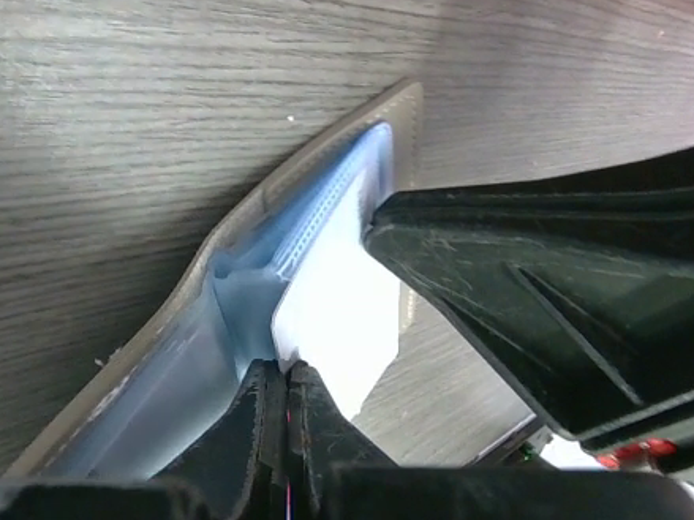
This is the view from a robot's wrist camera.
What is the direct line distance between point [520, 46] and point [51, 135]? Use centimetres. 15.3 centimetres
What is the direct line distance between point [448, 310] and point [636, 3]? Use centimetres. 16.3 centimetres
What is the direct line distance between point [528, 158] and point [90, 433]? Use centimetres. 19.5 centimetres
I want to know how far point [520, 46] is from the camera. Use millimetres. 204 millimetres
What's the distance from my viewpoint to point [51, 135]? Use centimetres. 10.1 centimetres
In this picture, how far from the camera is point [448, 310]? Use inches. 6.7 inches
